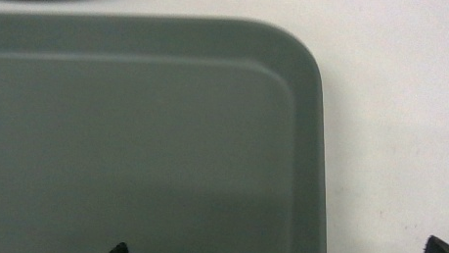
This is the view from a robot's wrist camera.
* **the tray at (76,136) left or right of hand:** left
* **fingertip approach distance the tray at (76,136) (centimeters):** 6
